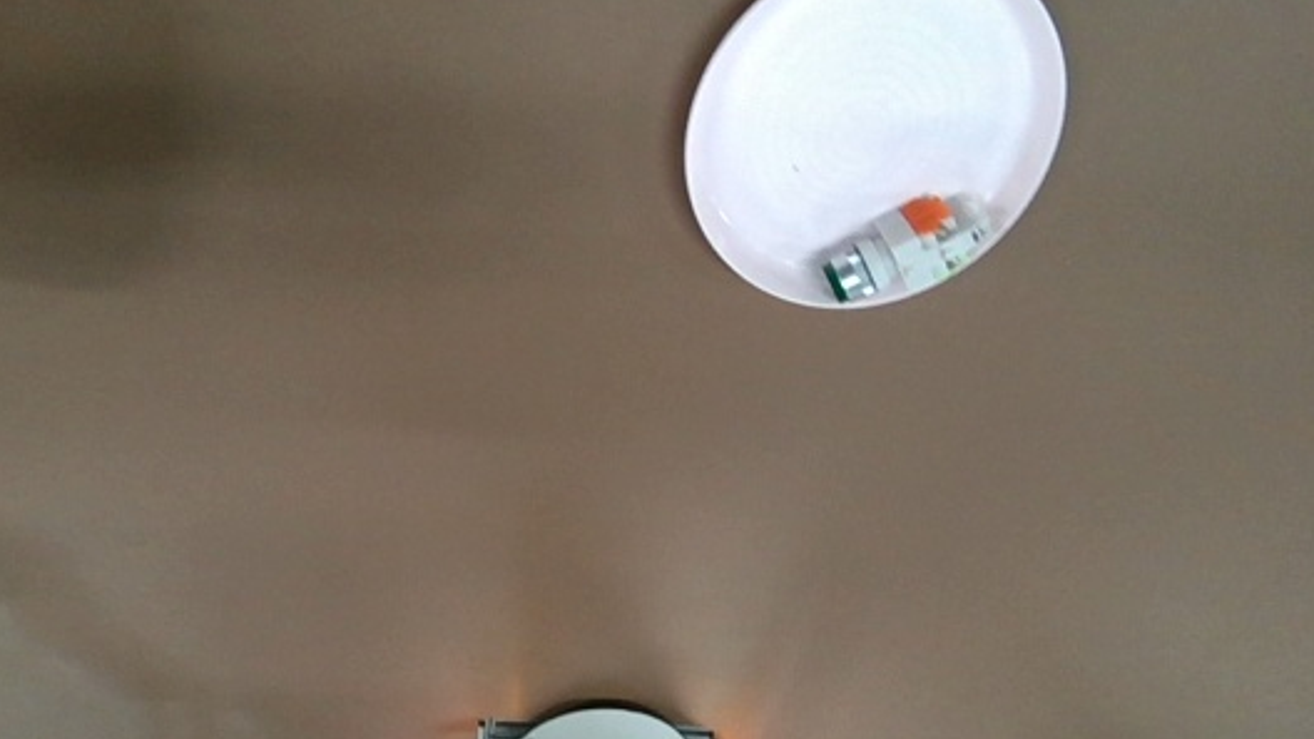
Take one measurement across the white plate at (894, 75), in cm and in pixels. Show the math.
Actual span ≈ 18.5 cm
Edges: (689, 191), (1058, 41)
Span in pixels = sqrt((1058 - 689)^2 + (191 - 41)^2) = 398 px
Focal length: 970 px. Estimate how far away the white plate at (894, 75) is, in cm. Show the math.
Distance from the camera = focal length * actual span / span in pixels = 970 * 18.5 / 398 = 45.1 cm
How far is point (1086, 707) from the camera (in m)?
0.766
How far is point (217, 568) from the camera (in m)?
0.658
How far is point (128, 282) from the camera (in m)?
0.531
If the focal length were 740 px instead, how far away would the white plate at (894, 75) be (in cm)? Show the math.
Distance from the camera = focal length * actual span / span in pixels = 740 * 18.5 / 398 = 34.4 cm
